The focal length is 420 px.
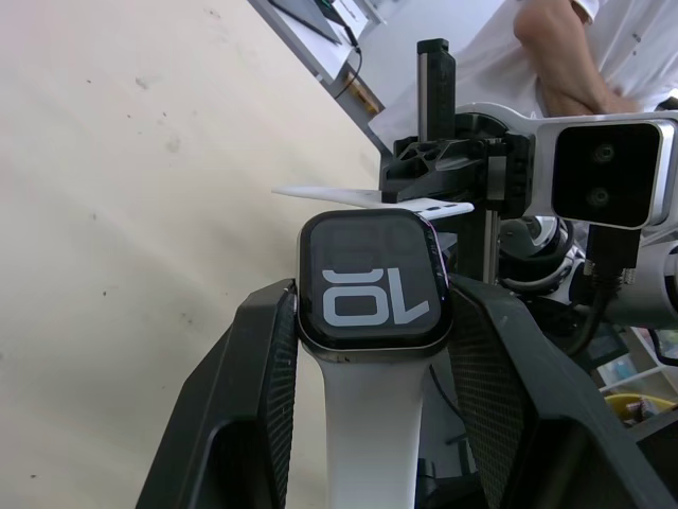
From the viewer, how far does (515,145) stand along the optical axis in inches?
6.60

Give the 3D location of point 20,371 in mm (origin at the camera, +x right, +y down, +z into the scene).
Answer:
(-105, 40, 135)

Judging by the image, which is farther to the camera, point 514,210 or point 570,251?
point 570,251

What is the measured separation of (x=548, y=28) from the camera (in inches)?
32.17

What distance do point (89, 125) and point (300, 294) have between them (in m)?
0.191

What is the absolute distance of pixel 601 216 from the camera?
164 mm

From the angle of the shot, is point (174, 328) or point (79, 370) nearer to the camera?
point (79, 370)

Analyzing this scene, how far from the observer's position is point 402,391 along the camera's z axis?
0.306ft

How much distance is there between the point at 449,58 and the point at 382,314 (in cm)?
14.1

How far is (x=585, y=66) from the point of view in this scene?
2.766 feet

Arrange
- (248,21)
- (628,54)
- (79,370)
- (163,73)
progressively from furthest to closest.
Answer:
1. (628,54)
2. (248,21)
3. (163,73)
4. (79,370)

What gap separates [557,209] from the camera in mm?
173

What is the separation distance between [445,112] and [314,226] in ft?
0.370

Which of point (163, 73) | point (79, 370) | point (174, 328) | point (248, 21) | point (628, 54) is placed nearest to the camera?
point (79, 370)

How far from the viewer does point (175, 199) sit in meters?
0.236

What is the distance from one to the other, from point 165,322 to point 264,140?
21.7 cm

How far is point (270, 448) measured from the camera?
6.2 centimetres

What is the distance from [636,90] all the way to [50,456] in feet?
3.712

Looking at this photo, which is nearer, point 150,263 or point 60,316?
point 60,316

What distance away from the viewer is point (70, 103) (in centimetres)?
21.6

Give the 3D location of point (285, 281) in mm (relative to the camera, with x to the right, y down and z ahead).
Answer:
(-13, 7, 104)

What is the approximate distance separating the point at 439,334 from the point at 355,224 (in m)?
0.035

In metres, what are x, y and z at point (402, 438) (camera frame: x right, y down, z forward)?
(0.015, 0.043, 0.095)
